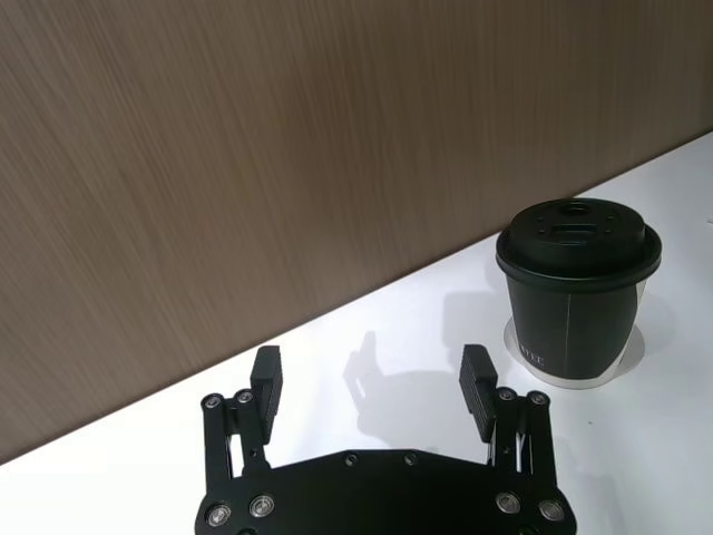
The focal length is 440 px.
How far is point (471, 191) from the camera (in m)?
0.449
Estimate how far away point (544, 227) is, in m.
0.246
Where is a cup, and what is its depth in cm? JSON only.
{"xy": [575, 291], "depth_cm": 23.1}
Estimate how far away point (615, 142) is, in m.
0.521
